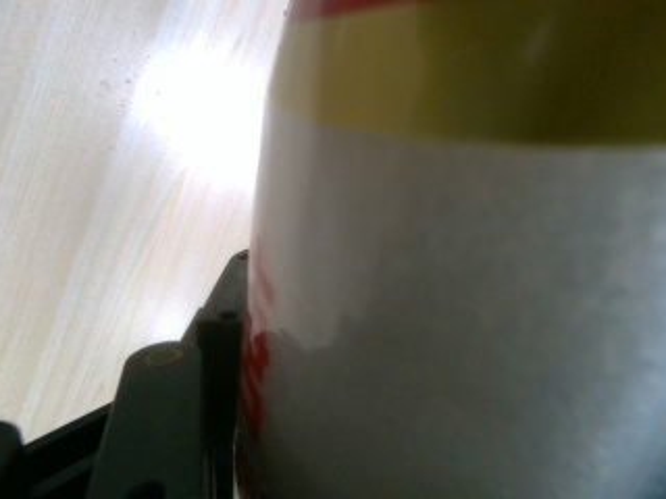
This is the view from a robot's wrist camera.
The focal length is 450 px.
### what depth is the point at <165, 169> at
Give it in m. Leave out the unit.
0.255

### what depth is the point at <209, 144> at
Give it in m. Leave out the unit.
0.284

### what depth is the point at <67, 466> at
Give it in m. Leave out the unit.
0.060

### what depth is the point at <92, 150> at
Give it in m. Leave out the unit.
0.204

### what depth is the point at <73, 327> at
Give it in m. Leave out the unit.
0.239

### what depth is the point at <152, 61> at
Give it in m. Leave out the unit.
0.218

